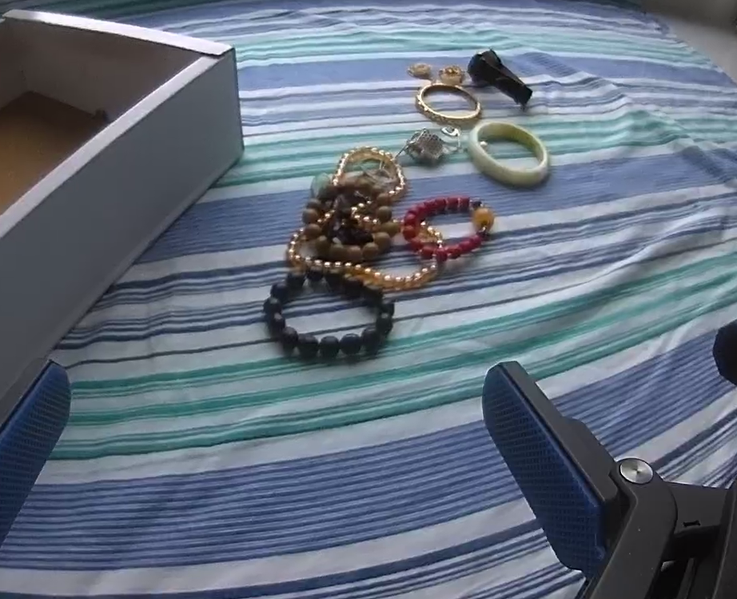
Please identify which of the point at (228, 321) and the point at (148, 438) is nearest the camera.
The point at (148, 438)
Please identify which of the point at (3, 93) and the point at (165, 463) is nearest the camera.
The point at (165, 463)
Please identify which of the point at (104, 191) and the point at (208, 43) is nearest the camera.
The point at (104, 191)
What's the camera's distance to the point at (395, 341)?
Approximately 30.5cm
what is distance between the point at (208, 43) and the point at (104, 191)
Approximately 14.1cm
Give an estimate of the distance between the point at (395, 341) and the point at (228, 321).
Approximately 10.4cm
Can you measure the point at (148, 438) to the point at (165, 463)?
Approximately 1.8cm
